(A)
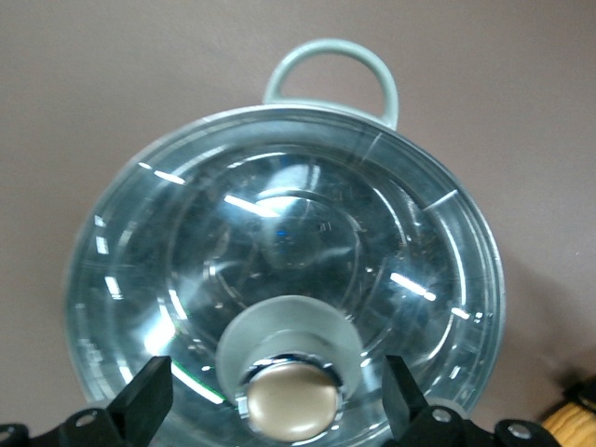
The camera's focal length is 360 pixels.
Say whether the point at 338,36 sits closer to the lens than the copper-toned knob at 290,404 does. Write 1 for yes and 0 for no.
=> 0
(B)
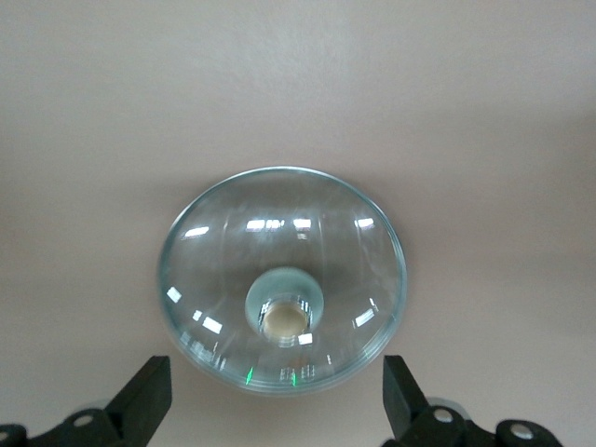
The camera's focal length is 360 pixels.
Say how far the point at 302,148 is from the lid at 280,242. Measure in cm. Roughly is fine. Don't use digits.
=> eight centimetres
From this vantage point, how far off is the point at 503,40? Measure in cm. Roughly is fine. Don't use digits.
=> twenty-eight centimetres
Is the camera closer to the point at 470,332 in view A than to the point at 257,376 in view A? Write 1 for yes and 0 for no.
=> 0
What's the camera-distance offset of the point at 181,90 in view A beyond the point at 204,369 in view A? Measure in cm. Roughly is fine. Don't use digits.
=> seven centimetres
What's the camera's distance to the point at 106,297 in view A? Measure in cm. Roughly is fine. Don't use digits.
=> twenty centimetres
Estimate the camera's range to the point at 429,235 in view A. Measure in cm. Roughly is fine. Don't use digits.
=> twenty-two centimetres
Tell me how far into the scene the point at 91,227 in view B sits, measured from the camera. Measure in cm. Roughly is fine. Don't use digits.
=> thirty-one centimetres
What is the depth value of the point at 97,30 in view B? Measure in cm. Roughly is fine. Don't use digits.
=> twenty-six centimetres
